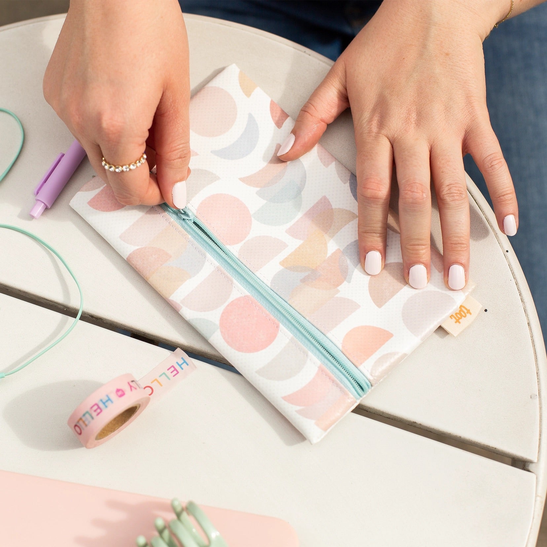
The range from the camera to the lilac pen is 15.8 in.
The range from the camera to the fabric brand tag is 14.9 in.
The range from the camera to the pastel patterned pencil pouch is 14.9 in.
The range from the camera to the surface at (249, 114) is 16.0 in.
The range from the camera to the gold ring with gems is 14.0 in.
